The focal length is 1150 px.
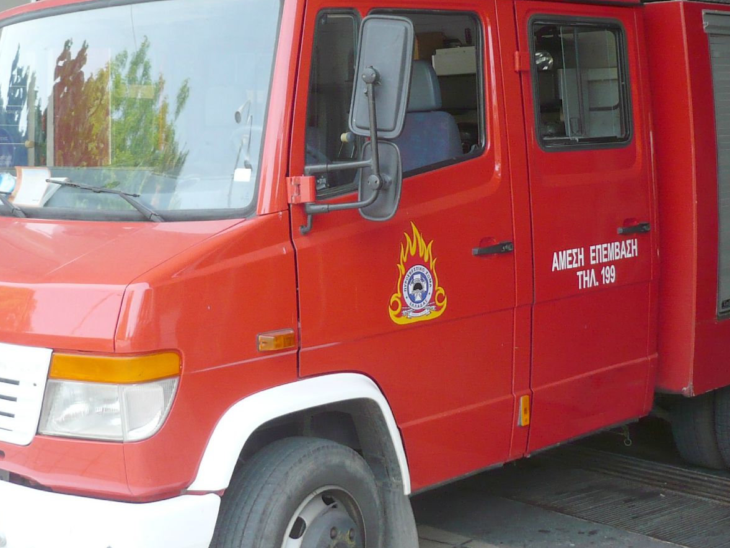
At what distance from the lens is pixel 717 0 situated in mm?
5380

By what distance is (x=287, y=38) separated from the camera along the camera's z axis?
3709 mm

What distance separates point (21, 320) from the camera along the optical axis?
3.46 metres

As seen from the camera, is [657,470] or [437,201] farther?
[657,470]

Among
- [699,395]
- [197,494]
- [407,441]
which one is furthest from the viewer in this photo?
[699,395]

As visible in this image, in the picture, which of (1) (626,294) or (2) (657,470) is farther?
(2) (657,470)

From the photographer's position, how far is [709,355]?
5.31 metres

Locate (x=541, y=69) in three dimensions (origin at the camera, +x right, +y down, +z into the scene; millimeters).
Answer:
(713, -822, 4607)

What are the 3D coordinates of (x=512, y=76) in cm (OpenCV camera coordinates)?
(57, -77, 444)

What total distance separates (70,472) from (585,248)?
231cm

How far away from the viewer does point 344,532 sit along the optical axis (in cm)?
391

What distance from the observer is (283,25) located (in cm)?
372

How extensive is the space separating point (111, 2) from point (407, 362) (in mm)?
1700

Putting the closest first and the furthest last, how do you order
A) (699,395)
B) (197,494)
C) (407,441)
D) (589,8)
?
(197,494) < (407,441) < (589,8) < (699,395)

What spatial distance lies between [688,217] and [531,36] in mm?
1190

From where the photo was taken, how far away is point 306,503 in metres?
3.78

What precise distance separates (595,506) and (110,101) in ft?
10.2

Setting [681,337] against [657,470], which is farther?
[657,470]

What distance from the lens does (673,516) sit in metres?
5.50

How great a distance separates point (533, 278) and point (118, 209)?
1.65 metres

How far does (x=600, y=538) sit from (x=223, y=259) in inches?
102

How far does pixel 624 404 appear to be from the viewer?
16.8 ft

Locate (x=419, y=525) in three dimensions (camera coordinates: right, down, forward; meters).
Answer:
(0.25, 1.16, 5.37)
